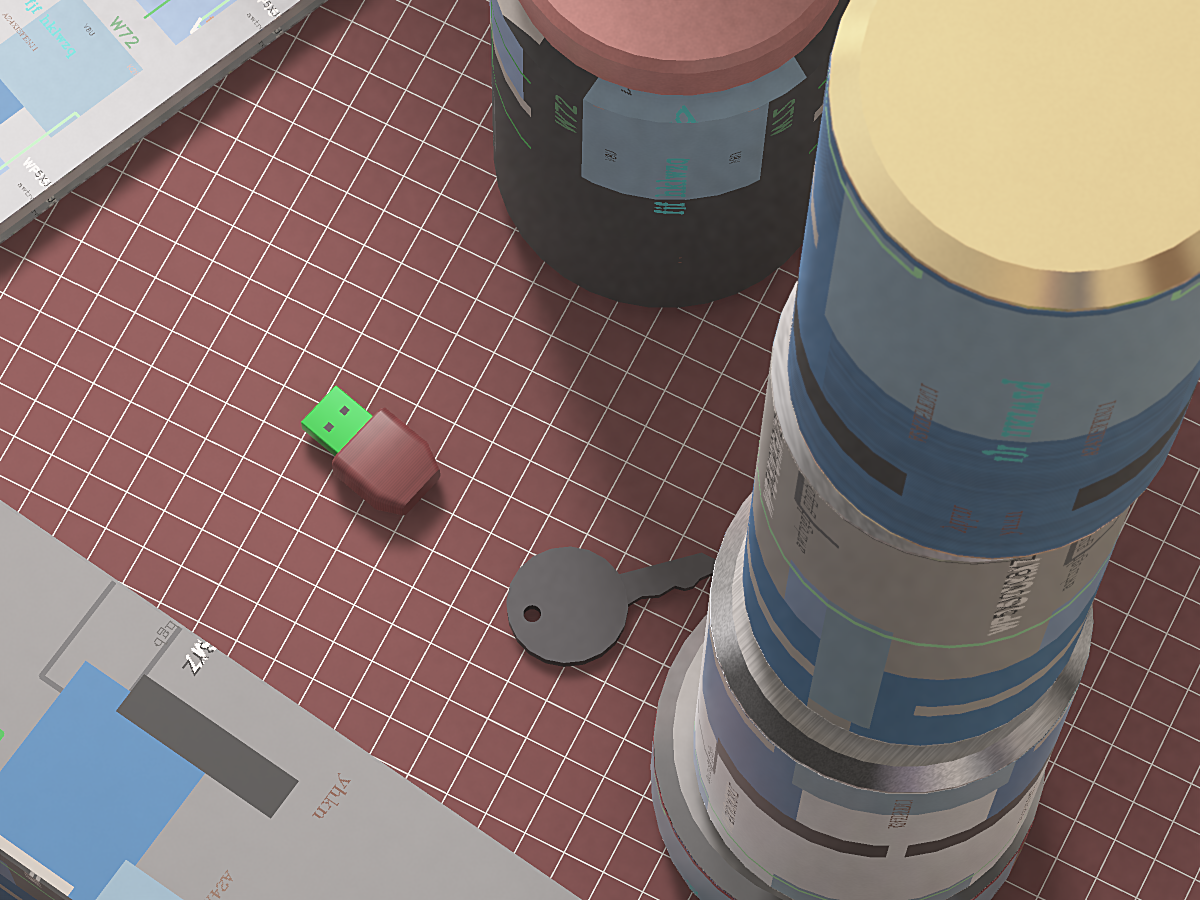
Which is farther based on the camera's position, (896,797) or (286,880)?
(286,880)

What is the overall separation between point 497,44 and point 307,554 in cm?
13.1

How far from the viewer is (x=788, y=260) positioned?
104.8cm

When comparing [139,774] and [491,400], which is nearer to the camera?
[139,774]

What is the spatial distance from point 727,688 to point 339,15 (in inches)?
10.27

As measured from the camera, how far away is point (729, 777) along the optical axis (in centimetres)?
91.6

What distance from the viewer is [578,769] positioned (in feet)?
3.304

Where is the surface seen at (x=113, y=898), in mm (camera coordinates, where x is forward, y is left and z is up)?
(923, 99, -92)

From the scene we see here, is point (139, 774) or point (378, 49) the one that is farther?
point (378, 49)

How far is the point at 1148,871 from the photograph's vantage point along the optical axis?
1001mm

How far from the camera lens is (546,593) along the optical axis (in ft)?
3.337

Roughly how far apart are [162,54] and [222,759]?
19.7 cm

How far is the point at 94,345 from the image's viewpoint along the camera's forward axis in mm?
1039

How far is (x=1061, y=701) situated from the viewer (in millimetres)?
865

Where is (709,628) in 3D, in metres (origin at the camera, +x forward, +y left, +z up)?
(0.876, -0.021, -0.035)

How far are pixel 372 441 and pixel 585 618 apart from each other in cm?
6.3

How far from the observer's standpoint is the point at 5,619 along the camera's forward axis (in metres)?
0.943
